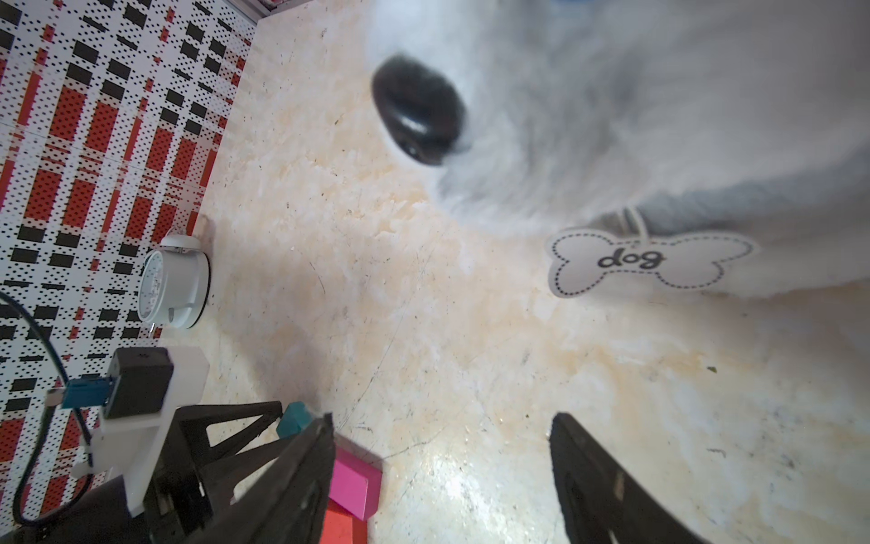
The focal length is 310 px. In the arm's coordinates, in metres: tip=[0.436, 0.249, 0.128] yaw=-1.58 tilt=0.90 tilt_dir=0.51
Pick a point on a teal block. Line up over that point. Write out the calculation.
Teal block: at (297, 418)
Where the gripper would land: (537, 404)
Gap right in the image ≈ -0.230 m
Gap up in the image ≈ -0.026 m
Image right, in the arm's axes = (cos(yaw), sin(yaw)) = (cos(-1.58), sin(-1.58)) = (-0.009, -1.000)
Image up, in the arm's axes = (-sin(yaw), cos(yaw)) = (1.000, -0.009)
Move = gap right × image right + gap up × image up = -0.230 × (-0.009, -1.000) + (-0.026) × (1.000, -0.009) = (-0.024, 0.230) m
Goal = tip + move = (0.436, 0.249) + (-0.024, 0.230) = (0.412, 0.479) m
Distance to move = √((-0.024)² + 0.230²) = 0.231 m
Lined up before moving (within 0.02 m)? 0.231 ≥ 0.02, so no
